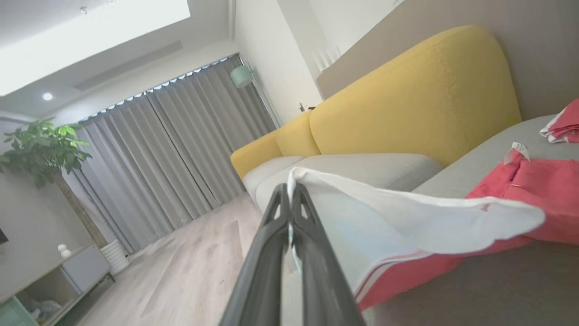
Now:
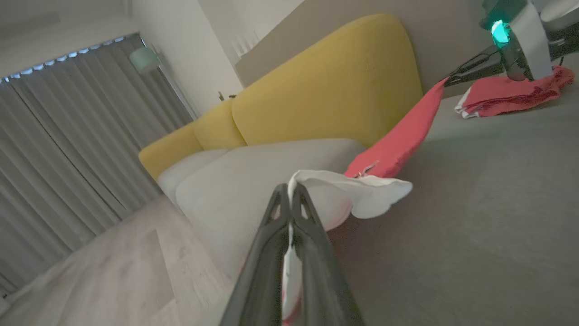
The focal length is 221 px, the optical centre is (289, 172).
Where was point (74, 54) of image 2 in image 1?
[190, 73]
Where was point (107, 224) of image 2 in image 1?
[202, 211]
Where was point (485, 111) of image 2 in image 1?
[576, 136]
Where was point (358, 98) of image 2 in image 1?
[436, 114]
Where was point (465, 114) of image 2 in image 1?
[551, 138]
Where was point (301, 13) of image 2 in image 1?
[382, 28]
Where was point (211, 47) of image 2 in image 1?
[296, 64]
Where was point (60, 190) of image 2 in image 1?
[172, 180]
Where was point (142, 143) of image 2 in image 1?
[234, 147]
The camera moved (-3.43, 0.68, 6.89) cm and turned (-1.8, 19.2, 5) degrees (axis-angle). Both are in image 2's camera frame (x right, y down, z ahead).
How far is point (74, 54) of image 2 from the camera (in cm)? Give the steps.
Match in image 1: (190, 73)
Lens distortion: too large to triangulate
Depth by eye ≈ 254.2 cm
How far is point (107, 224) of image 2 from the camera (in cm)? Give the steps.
Match in image 1: (202, 211)
Lens distortion: too large to triangulate
Depth by eye ≈ 280.6 cm
